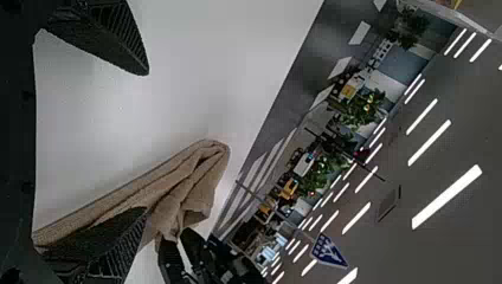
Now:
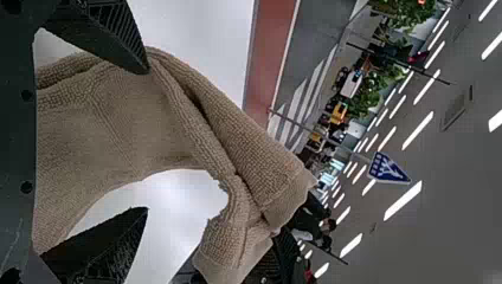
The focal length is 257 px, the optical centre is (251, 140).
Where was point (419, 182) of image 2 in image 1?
[355, 269]
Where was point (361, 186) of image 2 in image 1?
[302, 265]
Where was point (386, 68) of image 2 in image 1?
[335, 155]
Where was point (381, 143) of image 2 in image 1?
[324, 225]
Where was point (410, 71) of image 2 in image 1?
[353, 162]
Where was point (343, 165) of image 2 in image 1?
[287, 241]
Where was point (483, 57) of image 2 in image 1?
[409, 164]
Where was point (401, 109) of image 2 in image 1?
[344, 195]
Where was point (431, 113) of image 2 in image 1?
[369, 203]
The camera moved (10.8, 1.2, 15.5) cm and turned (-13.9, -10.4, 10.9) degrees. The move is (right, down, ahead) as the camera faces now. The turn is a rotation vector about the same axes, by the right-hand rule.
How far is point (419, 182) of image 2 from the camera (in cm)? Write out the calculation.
Same point in image 1: (355, 269)
Lens distortion: small
Corrected for the turn = (355, 269) rotated by (13.9, 10.4, -10.9) degrees = (421, 181)
Shift in x = 421 - 419 = 2 px, too small to triangulate
Depth by eye ≈ 437.1 cm
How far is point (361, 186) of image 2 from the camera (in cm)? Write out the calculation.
Same point in image 1: (302, 265)
Lens distortion: small
Corrected for the turn = (302, 265) rotated by (13.9, 10.4, -10.9) degrees = (364, 184)
Shift in x = 364 - 361 = 3 px, too small to triangulate
Depth by eye ≈ 732.9 cm
